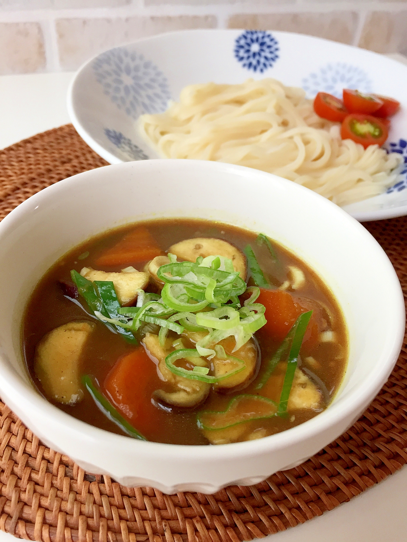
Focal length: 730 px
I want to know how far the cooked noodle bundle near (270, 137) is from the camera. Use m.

approx. 0.436 meters

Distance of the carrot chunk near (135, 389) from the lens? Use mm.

approx. 256 millimeters

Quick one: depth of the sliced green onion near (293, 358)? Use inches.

approx. 10.6 inches

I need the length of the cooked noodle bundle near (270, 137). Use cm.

approx. 15.4 centimeters

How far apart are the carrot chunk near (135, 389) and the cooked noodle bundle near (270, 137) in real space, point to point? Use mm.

approx. 226 millimeters

